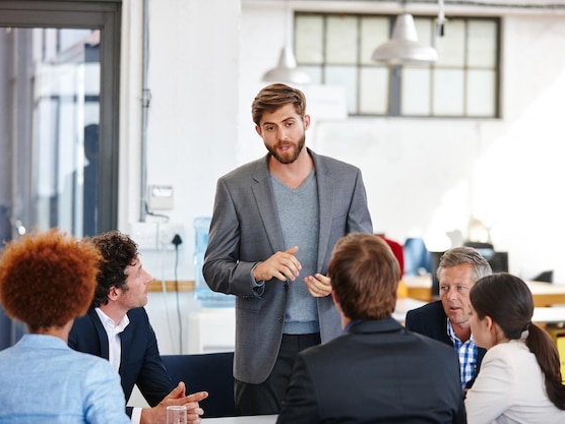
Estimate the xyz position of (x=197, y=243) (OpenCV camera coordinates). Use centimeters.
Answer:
(-44, 16, 470)

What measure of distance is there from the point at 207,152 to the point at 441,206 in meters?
6.25

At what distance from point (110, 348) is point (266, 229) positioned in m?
0.64

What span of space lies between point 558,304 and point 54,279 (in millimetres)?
5820

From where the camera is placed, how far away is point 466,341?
3050 mm

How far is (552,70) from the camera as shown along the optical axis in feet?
34.8

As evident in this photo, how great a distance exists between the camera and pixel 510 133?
10.5 m

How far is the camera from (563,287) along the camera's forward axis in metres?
7.66

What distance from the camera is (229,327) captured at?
4475 mm

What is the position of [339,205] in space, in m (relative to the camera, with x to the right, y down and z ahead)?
(0.19, -0.02, 3.04)

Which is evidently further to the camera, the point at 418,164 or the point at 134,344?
the point at 418,164

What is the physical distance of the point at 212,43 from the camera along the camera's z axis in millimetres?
4693

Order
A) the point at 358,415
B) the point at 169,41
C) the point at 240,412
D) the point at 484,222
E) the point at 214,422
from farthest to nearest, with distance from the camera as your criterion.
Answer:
the point at 484,222, the point at 169,41, the point at 240,412, the point at 214,422, the point at 358,415

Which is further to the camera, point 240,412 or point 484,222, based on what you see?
point 484,222

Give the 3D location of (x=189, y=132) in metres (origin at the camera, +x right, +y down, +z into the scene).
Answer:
(-0.48, -0.41, 4.68)

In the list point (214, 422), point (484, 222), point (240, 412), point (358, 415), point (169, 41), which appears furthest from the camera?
point (484, 222)

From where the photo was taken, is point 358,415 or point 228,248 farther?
point 228,248

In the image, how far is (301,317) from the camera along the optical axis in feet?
9.79

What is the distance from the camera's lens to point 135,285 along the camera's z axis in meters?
2.78

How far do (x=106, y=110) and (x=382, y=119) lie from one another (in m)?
5.90

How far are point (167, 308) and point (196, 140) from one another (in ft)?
2.91

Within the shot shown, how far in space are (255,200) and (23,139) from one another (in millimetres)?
2357

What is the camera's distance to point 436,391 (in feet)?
6.24
